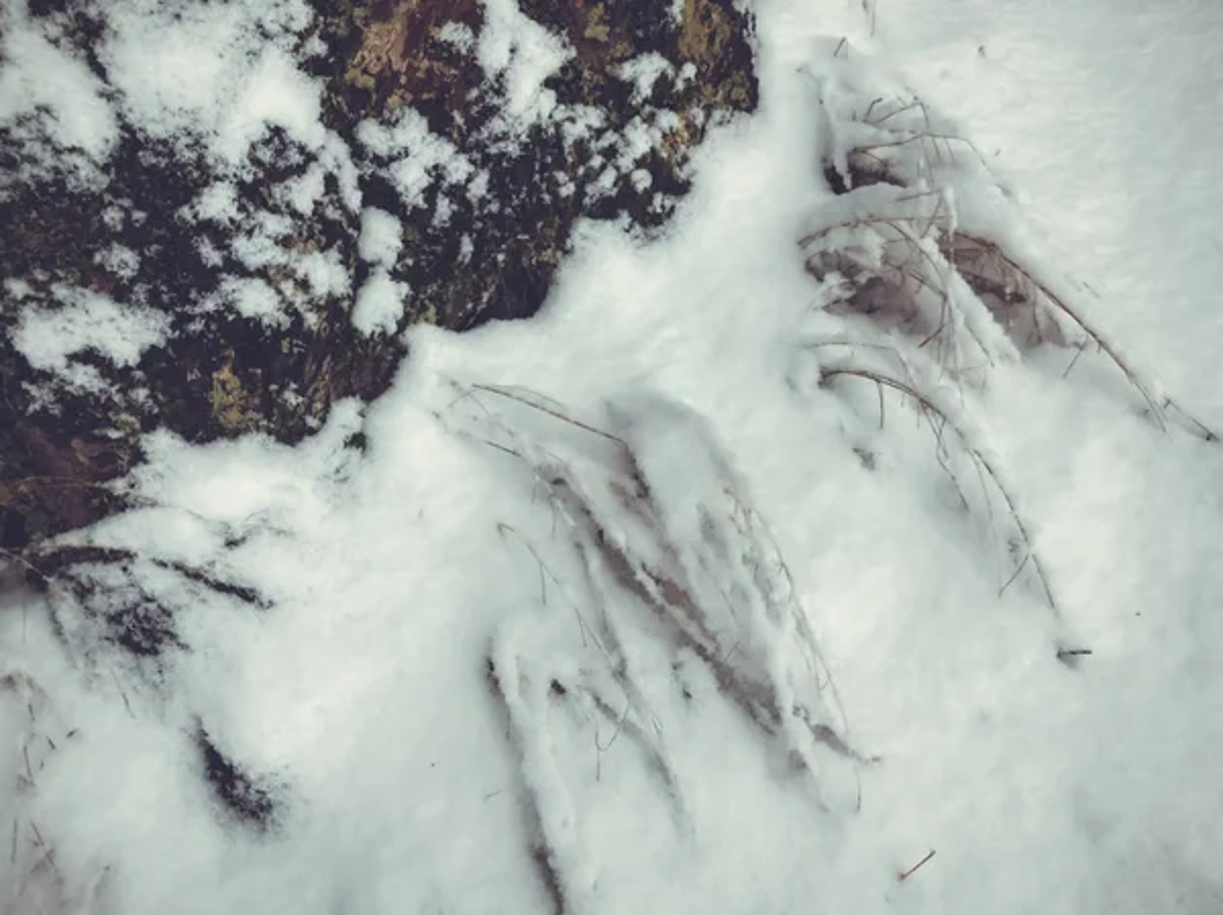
- What's the range from the camera to the brown twig at (973, 453)?
- 31 in.
- What distance separates the dry grass blade at (1089, 331) from the camera?
- 32 in.
- Would you say the clump of dry grass at (942, 286) lies more than 50 in from where the camera is?
- No.
